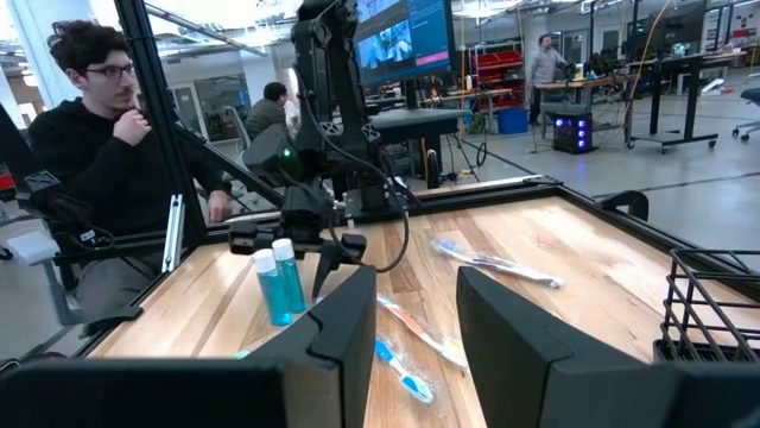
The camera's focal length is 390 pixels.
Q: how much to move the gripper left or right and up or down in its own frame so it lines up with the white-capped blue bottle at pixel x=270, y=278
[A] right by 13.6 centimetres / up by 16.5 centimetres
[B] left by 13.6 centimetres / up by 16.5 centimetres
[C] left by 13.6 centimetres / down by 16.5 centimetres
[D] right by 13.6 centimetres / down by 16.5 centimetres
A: C
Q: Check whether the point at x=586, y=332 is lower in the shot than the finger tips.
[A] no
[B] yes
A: B
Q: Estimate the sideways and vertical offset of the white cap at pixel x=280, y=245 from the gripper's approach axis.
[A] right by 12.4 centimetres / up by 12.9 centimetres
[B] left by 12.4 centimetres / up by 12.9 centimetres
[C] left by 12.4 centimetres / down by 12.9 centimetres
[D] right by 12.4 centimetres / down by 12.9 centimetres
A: C
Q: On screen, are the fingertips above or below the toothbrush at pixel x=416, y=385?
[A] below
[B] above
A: B
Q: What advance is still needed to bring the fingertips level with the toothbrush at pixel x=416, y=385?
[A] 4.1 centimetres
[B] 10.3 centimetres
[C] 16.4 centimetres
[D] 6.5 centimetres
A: C
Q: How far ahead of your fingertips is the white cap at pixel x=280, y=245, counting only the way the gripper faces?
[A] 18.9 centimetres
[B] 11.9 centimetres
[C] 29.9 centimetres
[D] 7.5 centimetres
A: C
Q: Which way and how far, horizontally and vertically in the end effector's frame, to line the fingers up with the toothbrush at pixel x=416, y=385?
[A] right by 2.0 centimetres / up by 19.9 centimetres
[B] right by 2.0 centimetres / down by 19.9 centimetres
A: B
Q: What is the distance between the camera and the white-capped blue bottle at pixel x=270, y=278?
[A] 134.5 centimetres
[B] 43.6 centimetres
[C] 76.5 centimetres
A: B
